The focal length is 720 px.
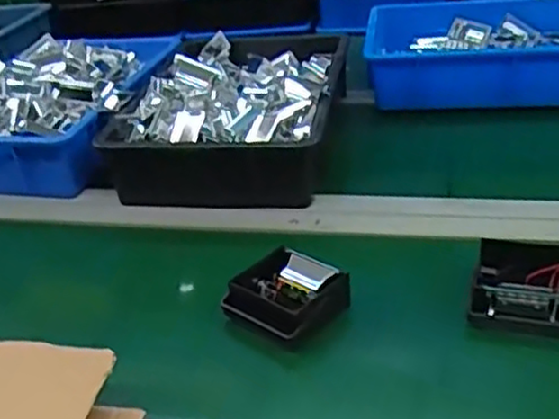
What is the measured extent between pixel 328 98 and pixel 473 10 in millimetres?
468

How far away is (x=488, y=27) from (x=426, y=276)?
52.2 centimetres

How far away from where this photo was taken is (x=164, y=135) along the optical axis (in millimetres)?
864

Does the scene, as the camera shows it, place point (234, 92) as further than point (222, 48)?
No

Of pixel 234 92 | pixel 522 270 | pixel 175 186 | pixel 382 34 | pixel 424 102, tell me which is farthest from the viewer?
pixel 382 34

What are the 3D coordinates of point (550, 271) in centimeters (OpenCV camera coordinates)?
(24.8, 5.7, 66.9)

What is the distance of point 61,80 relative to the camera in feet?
3.34

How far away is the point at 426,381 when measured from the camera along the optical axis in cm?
103.4

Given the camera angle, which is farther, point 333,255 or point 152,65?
point 152,65

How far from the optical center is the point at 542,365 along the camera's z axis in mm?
931

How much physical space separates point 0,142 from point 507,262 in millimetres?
612

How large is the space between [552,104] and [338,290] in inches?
22.13

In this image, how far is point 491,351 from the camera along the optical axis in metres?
0.95

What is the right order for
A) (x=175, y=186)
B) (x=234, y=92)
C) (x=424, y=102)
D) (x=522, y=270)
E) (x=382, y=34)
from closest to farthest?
(x=522, y=270) → (x=175, y=186) → (x=234, y=92) → (x=424, y=102) → (x=382, y=34)

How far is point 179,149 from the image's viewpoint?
0.84 metres

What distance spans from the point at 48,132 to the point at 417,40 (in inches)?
26.14

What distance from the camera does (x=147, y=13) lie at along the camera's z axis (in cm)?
155.8

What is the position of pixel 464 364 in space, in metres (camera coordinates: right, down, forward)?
(0.248, 0.208, 0.972)

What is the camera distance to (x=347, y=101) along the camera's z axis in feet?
3.64

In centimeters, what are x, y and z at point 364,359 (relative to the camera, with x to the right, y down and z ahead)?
(12.5, 22.2, 106.8)

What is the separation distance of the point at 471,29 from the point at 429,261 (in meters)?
0.52

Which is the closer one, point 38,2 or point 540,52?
point 540,52

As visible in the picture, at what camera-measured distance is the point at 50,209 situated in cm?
99.5
